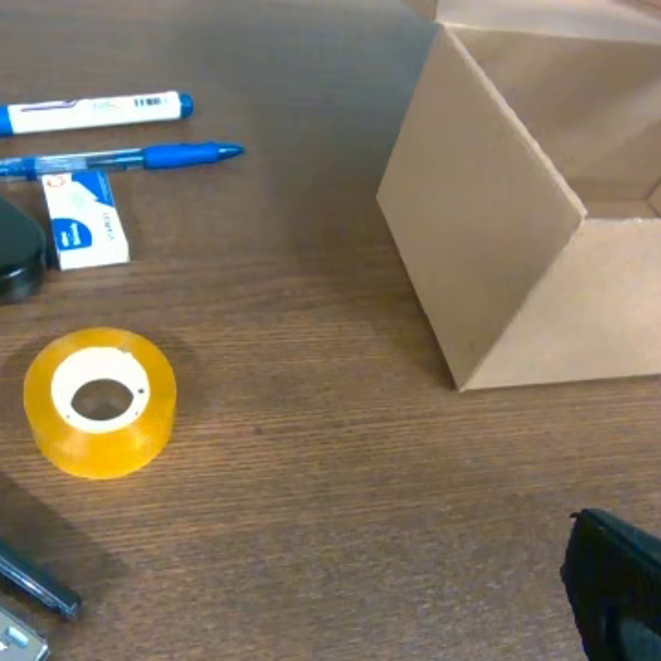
Q1. Please report the distance between the fingertips and the blue pen seen at (x=162, y=156). I need it in meters. Use a full sentence.
A1. The blue pen seen at (x=162, y=156) is located 0.265 m from the end effector's fingertips.

Q2. The gripper tips — how far from the box seen at (x=81, y=201)? I need it in meters. Use a full sentence.
A2. The Euclidean distance from the gripper fingertips to the box seen at (x=81, y=201) is 0.226 m.

Q3. In the left-right direction, how far is the tape roll seen at (x=101, y=448) from the fingers? I need it in meters. Use a full sentence.
A3. Measured sideways from the fingers, the position of the tape roll seen at (x=101, y=448) is 0.063 m to the left.

